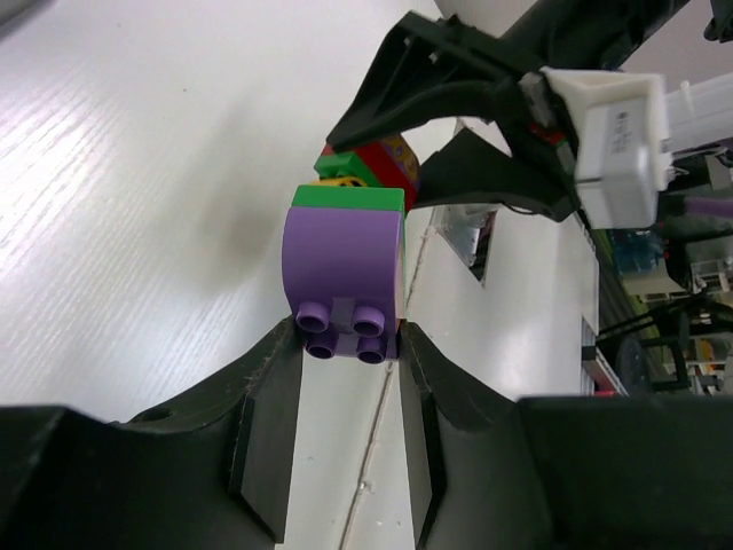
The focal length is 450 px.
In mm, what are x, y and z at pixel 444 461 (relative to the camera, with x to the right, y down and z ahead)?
(10, 26, 62)

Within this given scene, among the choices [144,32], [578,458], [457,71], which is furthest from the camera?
[144,32]

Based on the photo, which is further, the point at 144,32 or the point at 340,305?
the point at 144,32

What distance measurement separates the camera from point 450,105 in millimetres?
218

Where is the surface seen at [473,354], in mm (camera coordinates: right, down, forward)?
(123, 94, 537)

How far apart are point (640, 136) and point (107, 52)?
0.294 m

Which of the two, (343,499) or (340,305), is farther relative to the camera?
(343,499)

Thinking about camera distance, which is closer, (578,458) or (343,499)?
(578,458)

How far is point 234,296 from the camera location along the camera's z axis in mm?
308

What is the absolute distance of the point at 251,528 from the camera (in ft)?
0.266

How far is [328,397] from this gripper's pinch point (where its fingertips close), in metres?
0.225

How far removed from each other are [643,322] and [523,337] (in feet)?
8.979

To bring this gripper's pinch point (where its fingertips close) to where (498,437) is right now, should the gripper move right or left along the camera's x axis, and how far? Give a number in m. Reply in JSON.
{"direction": "right", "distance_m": 0.019}

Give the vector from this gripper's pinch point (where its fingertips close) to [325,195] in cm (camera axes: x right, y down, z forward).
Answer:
(-0.6, -4.1, -2.1)

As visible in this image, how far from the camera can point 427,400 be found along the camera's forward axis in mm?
82

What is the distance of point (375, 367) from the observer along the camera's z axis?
40.7 centimetres

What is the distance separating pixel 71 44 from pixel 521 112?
25.4 centimetres

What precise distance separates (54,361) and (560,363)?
2.391 ft

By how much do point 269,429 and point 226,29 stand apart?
1.128ft

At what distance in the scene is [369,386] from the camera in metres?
0.395

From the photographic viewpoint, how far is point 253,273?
1.063 ft

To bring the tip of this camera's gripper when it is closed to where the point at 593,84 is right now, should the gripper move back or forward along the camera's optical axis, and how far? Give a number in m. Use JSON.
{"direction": "forward", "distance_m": 0.033}

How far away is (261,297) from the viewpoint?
326mm

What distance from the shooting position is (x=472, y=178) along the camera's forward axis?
289 mm

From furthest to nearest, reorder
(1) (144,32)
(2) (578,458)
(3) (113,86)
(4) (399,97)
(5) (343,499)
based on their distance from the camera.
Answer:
1. (5) (343,499)
2. (1) (144,32)
3. (3) (113,86)
4. (4) (399,97)
5. (2) (578,458)

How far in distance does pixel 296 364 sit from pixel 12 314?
171mm

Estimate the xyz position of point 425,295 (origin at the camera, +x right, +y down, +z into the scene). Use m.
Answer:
(0.058, 0.021, 0.482)
